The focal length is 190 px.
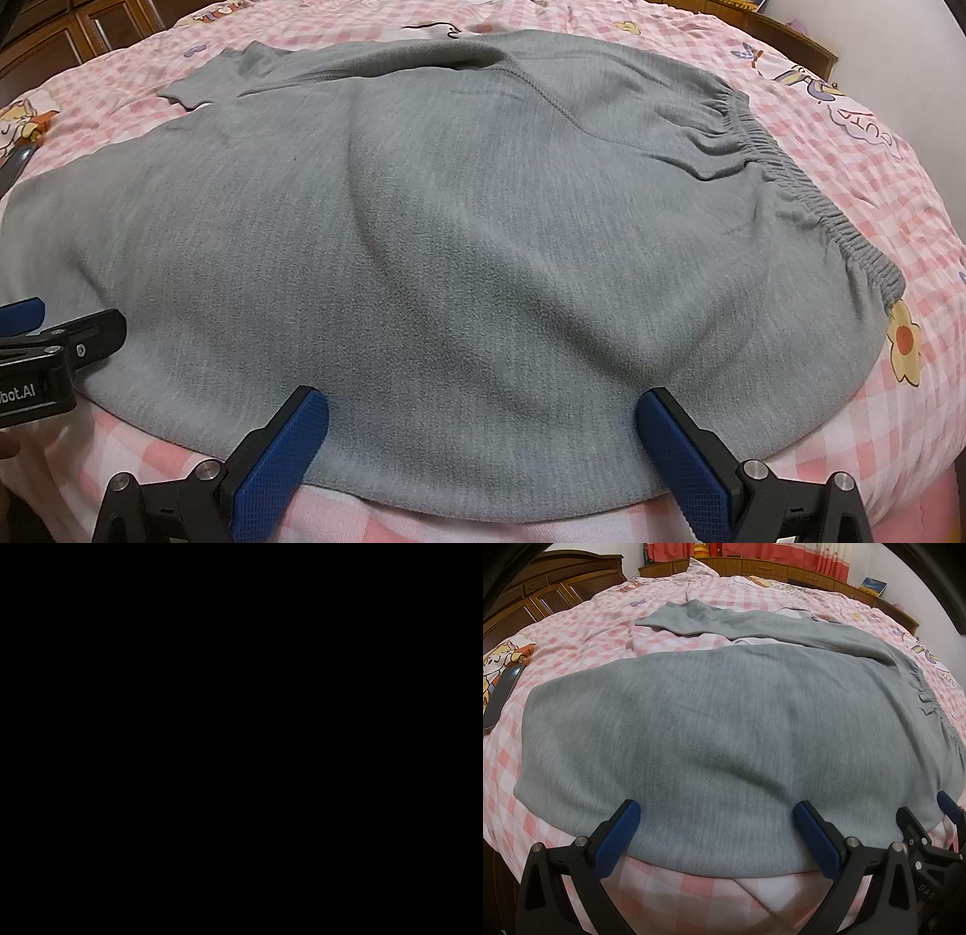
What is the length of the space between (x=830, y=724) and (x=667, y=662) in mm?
130

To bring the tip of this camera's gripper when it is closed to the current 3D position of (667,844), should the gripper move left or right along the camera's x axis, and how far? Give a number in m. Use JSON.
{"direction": "left", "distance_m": 0.025}

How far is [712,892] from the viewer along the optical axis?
70 millimetres

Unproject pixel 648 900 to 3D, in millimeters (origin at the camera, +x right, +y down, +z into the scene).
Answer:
(-36, 80, 69)

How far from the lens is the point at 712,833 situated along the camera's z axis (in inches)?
3.38

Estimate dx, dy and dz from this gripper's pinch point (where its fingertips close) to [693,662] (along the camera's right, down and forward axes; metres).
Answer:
(-0.018, -0.103, 0.003)

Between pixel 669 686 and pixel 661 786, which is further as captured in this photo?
pixel 669 686

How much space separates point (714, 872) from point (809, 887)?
5.1 cm

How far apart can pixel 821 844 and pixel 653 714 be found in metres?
0.115

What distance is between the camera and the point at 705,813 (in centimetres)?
9.0

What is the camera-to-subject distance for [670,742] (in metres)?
0.100

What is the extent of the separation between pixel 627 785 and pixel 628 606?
0.439 m

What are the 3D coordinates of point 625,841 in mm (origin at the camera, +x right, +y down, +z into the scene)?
(-46, 46, 76)

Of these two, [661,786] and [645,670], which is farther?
[645,670]

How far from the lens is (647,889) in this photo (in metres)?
0.072

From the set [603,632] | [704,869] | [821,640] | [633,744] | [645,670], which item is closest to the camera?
[704,869]

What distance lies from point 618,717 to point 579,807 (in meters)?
0.065

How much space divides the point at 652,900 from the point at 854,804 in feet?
0.430

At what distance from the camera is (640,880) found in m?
0.074

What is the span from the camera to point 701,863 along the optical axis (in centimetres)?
7.7

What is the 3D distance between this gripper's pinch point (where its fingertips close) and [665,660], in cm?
11.5

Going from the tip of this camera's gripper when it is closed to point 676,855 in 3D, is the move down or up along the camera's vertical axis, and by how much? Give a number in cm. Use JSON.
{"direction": "down", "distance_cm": 1.8}

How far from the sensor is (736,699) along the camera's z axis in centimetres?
11.3

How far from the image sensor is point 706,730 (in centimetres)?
10.3

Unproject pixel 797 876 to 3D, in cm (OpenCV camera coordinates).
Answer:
(4.1, 6.4, 7.1)

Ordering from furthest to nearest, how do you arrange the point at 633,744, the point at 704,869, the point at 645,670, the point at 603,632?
the point at 603,632
the point at 645,670
the point at 633,744
the point at 704,869

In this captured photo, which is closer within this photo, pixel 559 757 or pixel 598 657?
pixel 559 757
